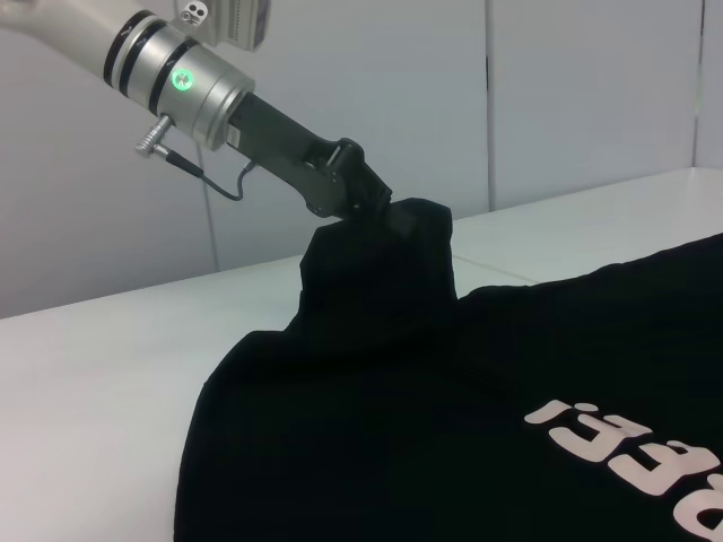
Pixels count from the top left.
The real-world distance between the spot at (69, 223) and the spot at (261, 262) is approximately 23.5 cm.
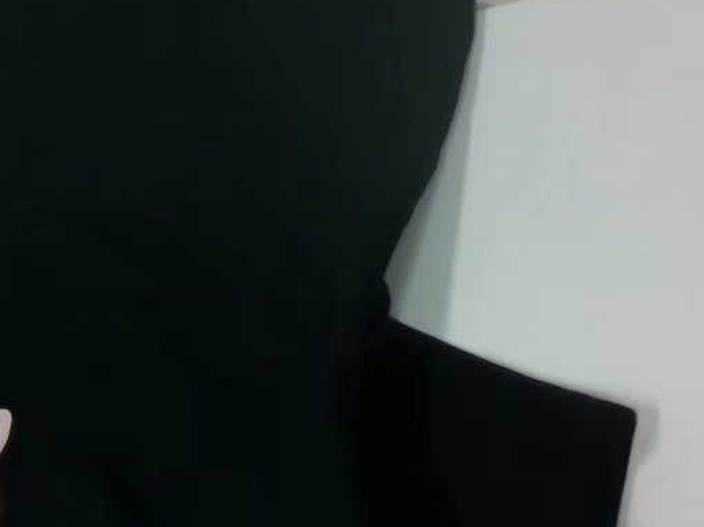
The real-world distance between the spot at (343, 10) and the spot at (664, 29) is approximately 12.8 cm.
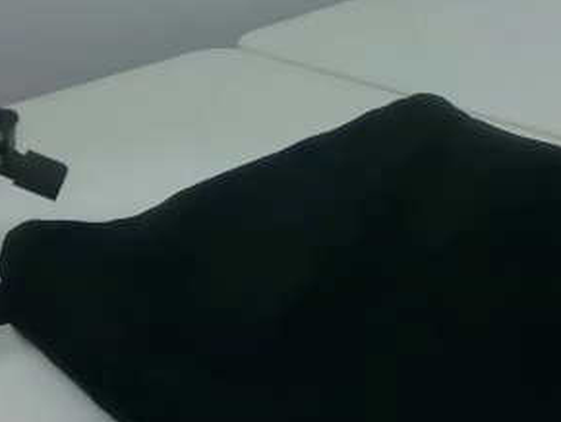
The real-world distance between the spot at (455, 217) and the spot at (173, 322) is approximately 13.2 cm.
